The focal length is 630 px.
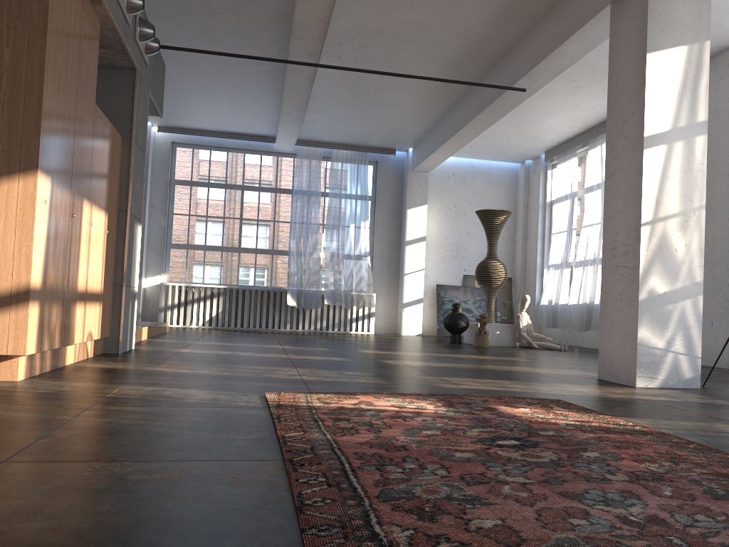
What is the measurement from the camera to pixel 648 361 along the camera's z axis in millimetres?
5043

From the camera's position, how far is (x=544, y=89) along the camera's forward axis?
9.56 metres

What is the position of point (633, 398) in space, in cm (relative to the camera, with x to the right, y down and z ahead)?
(164, 75, 428)

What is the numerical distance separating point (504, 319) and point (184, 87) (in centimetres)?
808

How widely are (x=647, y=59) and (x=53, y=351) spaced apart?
505cm

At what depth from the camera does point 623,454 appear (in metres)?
2.43

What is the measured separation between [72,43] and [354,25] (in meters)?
4.12

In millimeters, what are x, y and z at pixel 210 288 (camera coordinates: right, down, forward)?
(-3615, 16, 12593)

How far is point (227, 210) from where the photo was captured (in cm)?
1301

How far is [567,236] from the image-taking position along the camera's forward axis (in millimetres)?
12223

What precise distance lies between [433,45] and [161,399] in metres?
6.34

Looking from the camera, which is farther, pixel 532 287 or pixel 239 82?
pixel 532 287

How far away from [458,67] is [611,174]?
4.06 metres

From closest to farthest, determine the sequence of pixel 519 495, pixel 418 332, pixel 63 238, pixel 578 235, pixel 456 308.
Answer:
pixel 519 495
pixel 63 238
pixel 456 308
pixel 578 235
pixel 418 332

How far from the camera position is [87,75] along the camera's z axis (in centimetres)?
471

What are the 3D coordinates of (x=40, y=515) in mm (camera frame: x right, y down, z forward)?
(-836, 543, 1501)

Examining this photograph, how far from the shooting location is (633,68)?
17.3ft

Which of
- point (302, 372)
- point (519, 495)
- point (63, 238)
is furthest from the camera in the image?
point (302, 372)

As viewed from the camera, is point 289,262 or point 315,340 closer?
point 315,340

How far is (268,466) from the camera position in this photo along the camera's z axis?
204 centimetres

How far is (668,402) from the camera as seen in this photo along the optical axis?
417cm

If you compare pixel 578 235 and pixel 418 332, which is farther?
pixel 418 332

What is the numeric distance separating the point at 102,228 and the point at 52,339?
1489 mm
